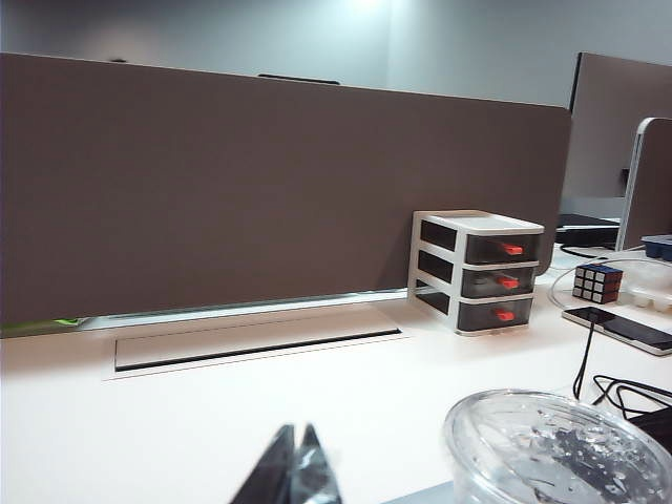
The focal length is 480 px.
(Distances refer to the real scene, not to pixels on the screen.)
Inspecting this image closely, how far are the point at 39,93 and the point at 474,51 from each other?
7.315 ft

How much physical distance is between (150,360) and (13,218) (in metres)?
0.236

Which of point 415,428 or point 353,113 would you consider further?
point 353,113

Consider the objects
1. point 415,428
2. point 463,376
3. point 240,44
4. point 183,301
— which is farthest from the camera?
point 240,44

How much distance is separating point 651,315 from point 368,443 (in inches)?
24.90

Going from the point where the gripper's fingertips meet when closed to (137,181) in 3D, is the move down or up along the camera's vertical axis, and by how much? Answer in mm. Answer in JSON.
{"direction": "up", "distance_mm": 130}

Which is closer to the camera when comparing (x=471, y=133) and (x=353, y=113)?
(x=353, y=113)

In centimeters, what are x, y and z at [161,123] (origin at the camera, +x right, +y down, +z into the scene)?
(-23.3, -16.5, 60.7)

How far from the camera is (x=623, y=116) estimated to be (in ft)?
4.291

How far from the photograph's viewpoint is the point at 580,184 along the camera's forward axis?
1.306m

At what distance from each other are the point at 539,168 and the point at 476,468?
2.593 feet

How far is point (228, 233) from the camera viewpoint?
67.9 cm

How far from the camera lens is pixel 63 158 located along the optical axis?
1.883 feet

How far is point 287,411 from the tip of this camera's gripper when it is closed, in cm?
40.1

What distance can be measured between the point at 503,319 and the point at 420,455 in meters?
0.337

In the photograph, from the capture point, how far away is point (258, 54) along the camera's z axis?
303.4cm

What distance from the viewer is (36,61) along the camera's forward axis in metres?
0.541

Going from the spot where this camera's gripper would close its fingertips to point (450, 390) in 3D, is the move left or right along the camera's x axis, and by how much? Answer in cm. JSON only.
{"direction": "right", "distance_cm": 12.7}

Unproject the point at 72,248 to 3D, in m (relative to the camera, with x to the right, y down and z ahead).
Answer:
(-0.343, -0.006, 0.604)

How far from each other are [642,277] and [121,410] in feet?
2.804

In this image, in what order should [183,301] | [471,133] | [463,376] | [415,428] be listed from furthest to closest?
1. [471,133]
2. [183,301]
3. [463,376]
4. [415,428]

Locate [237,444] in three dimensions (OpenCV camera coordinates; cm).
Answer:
(-9.4, 16.8, 41.9)

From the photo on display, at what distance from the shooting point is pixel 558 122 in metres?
0.861

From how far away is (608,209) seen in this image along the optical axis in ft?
5.995

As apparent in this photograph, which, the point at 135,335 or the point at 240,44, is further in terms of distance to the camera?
the point at 240,44

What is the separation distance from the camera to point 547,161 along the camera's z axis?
87.6 cm

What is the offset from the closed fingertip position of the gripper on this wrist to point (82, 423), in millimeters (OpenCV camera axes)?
(-230, 117, 341)
